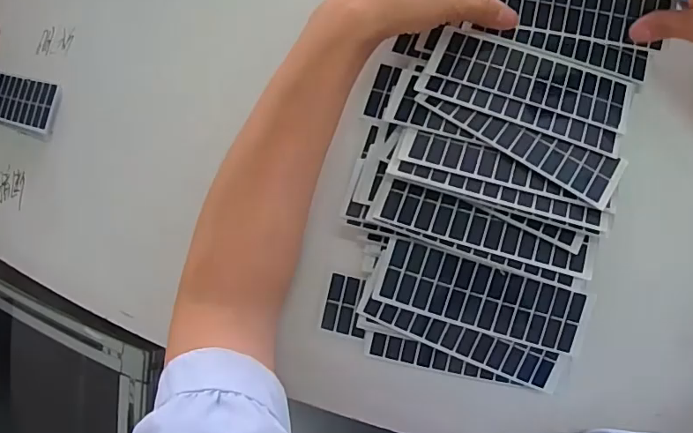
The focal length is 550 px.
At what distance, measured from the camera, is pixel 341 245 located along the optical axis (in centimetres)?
36.9

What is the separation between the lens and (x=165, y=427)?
0.729 feet

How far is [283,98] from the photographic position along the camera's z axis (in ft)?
0.99

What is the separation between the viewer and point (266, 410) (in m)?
0.26

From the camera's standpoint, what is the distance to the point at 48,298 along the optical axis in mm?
433

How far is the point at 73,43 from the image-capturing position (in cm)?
43.3

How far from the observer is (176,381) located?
0.27 metres

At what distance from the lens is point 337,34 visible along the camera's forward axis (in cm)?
28.9
